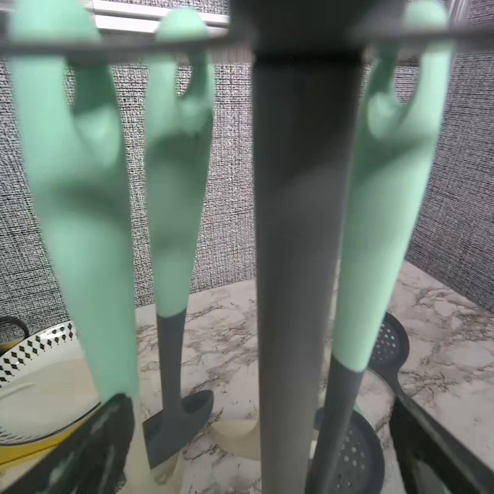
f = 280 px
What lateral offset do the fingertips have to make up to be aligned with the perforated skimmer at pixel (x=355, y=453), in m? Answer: Roughly 0.123 meters to the right for the perforated skimmer at pixel (x=355, y=453).
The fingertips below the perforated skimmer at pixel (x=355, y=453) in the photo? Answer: No.
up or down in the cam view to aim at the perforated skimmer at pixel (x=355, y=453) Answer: Down, in the image.
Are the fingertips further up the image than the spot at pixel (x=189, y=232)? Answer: No.
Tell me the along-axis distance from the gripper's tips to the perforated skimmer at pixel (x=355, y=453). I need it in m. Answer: The perforated skimmer at pixel (x=355, y=453): 0.135 meters.
